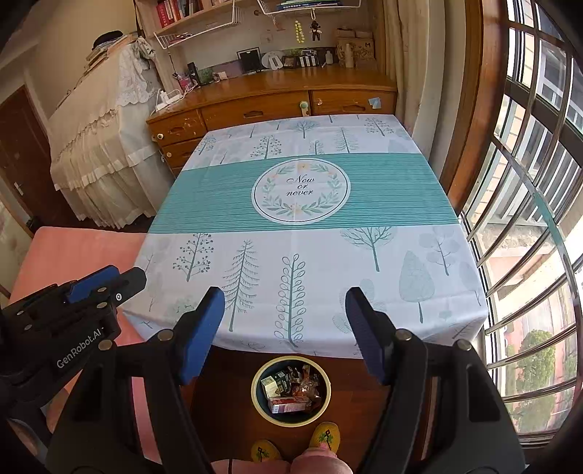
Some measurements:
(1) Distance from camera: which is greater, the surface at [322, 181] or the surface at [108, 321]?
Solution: surface at [322, 181]
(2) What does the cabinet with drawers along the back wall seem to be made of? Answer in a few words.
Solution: Brown wood
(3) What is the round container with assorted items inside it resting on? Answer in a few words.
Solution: The dark brown floor
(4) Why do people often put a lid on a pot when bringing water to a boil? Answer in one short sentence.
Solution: A lid traps heat so the water boils faster.
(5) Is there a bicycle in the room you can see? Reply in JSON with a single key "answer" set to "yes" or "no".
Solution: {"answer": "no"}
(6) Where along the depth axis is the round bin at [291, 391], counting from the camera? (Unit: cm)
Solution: 63.6
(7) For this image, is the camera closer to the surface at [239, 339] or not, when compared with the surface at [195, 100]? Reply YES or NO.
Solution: YES
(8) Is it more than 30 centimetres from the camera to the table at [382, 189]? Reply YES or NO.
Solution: YES
